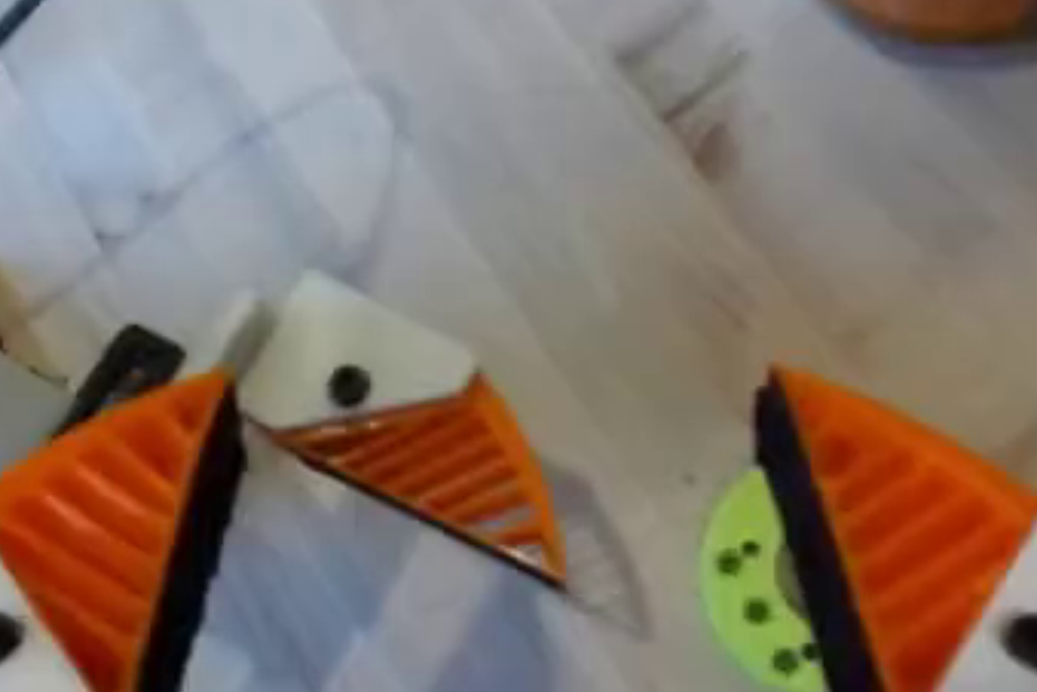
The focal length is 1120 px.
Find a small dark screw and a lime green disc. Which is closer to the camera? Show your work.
Small dark screw: at (350, 387), depth ≈ 28.0 cm
Lime green disc: at (757, 620), depth ≈ 40.0 cm
Depths: 28.0 < 40.0
Answer: small dark screw
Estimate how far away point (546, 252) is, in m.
0.461
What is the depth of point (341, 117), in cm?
49.4
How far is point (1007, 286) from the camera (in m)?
0.422
